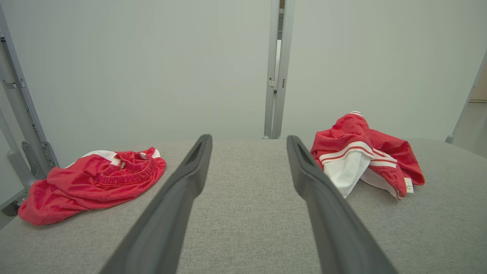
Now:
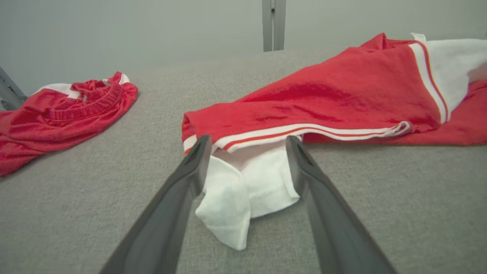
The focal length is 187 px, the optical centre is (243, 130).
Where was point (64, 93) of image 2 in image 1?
[108, 159]
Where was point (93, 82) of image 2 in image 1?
[133, 154]
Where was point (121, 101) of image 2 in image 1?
[153, 173]
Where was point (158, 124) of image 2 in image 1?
hidden
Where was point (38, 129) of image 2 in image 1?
[89, 190]
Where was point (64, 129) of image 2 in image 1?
[110, 192]
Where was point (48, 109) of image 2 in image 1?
[98, 174]
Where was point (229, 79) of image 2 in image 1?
[237, 165]
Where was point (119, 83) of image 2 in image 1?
[152, 156]
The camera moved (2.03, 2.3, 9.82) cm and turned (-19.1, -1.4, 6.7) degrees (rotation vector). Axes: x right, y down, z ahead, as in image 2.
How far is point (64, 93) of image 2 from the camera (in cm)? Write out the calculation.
Match in image 1: (108, 159)
Lens distortion: too large to triangulate
Estimated depth ≈ 28.9 cm
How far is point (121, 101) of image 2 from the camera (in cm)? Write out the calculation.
Match in image 1: (153, 173)
Lens distortion: small
Corrected for the turn = (153, 173) rotated by (19.1, 1.4, -6.7) degrees = (163, 119)
Shift in x = 163 − 121 = 42 px
Pixels from centre = 163 − 243 = -80 px
Depth = (focal length × move right − pixels from centre × move ahead) ÷ shift = (187 × 2.03 − (-80) × 9.82) ÷ 42 = (379.61 − (-785.6)) ÷ 42 = 1165.21 ÷ 42 = 27.7 cm
